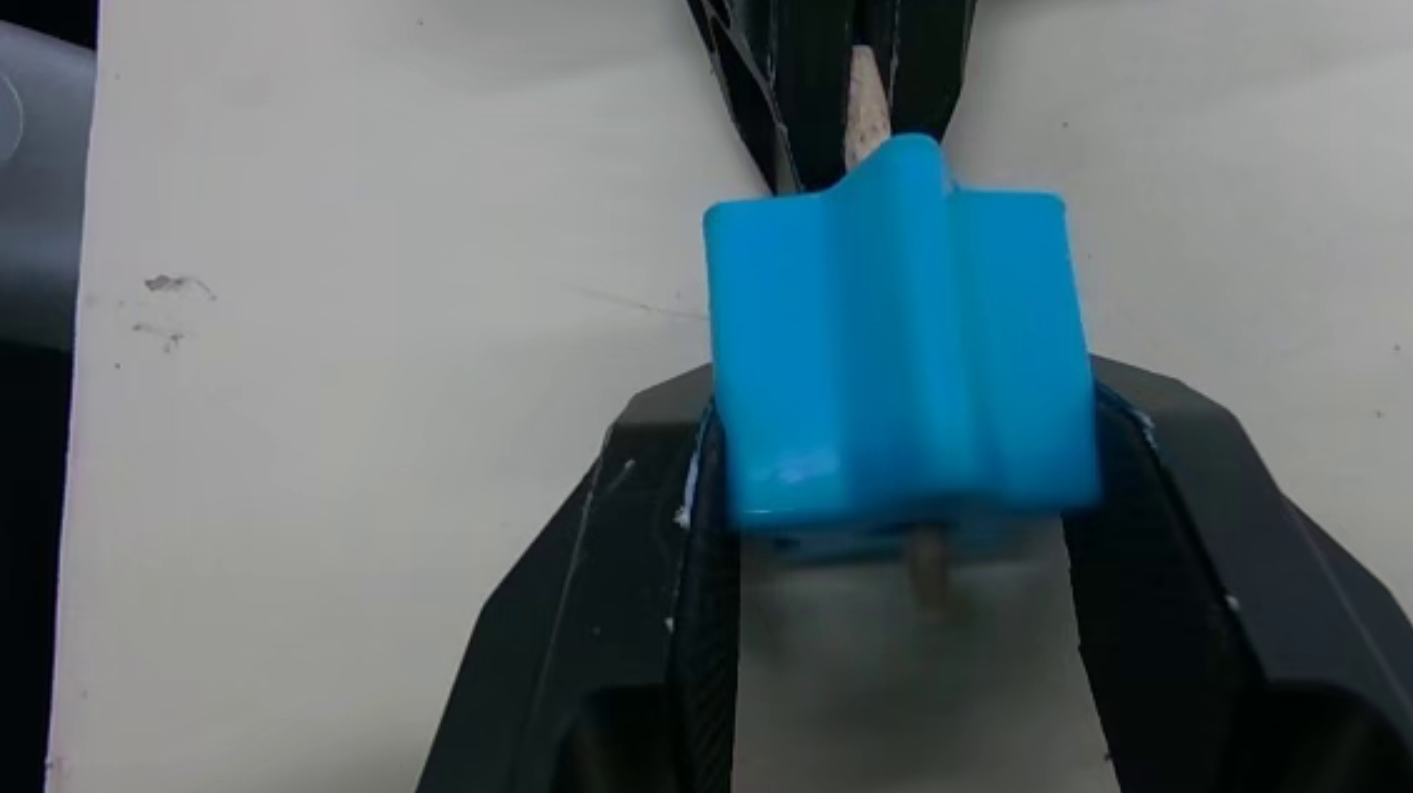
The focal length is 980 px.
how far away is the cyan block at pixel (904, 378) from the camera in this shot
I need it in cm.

7.3 centimetres

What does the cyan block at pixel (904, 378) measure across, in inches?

1.2 inches

